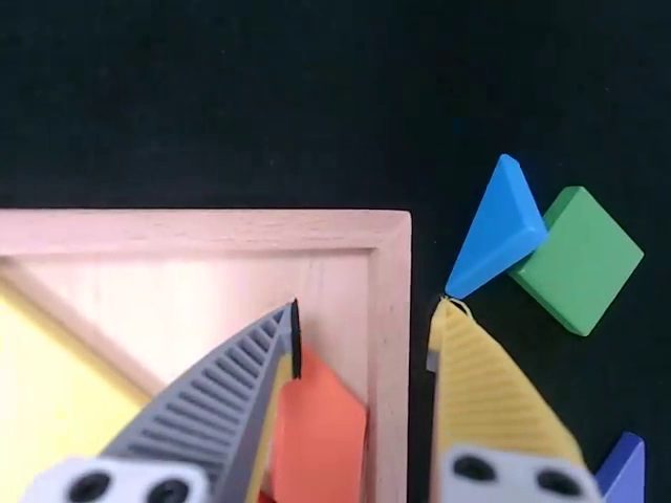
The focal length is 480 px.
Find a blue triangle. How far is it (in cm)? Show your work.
Pixel: (497, 226)
Opposite edges: (472, 222), (535, 249)
Size in pixels = sqrt((535 - 472)^2 + (249 - 222)^2) = 69 px
Actual size: about 2.0 cm
Distance = focal length * actual size / size in pixels = 480 * 2.0 / 69 = 13.9 cm
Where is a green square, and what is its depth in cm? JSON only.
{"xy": [578, 258], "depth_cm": 15.2}
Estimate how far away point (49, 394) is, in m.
0.12
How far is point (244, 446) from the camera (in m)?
0.09
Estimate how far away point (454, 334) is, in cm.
11.6
